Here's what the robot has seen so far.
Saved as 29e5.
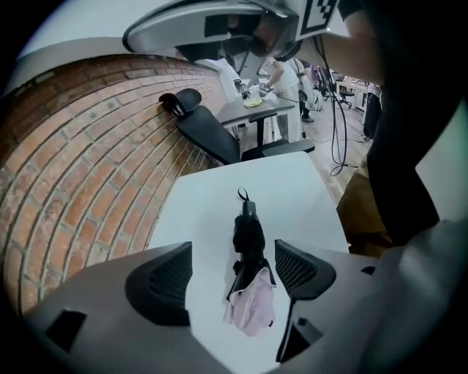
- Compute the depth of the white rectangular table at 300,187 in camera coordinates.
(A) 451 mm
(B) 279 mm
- (B) 279 mm
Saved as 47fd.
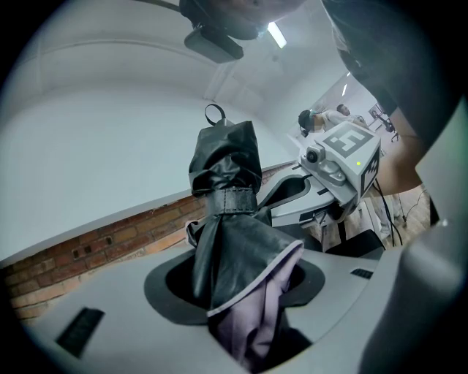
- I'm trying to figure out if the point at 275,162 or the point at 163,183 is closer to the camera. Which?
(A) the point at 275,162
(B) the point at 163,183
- (B) the point at 163,183
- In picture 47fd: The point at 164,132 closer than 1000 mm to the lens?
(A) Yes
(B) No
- (A) Yes
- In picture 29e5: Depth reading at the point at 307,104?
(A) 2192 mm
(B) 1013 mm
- (A) 2192 mm
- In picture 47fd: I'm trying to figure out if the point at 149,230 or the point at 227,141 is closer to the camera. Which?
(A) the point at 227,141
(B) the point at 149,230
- (A) the point at 227,141
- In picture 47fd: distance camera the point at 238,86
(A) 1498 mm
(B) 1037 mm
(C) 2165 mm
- (A) 1498 mm
